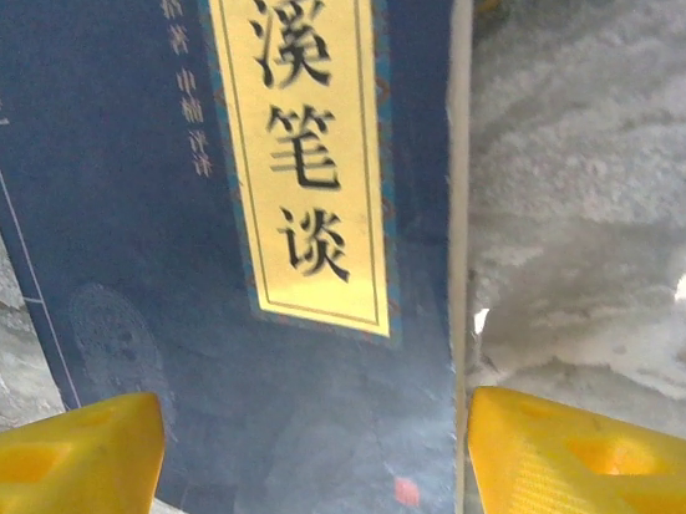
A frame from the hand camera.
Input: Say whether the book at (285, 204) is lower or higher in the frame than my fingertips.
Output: higher
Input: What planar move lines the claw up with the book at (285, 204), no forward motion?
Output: 0.3 inches left / 1.3 inches up
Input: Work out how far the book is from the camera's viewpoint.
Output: 4.0 inches
